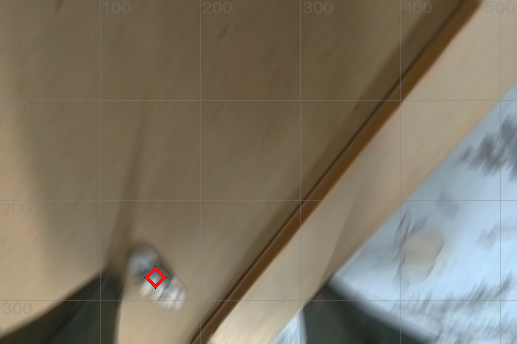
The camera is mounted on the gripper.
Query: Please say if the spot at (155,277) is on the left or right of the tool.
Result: left
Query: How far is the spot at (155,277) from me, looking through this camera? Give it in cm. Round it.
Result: around 14 centimetres
